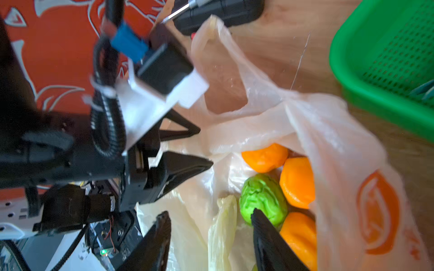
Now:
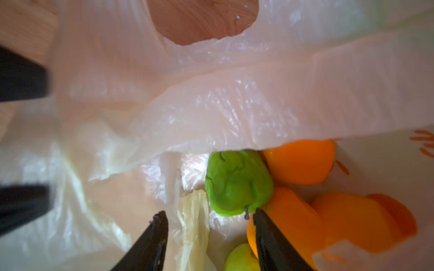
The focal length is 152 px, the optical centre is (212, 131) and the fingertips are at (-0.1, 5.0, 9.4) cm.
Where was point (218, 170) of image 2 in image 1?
[245, 191]
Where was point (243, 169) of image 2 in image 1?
[260, 192]
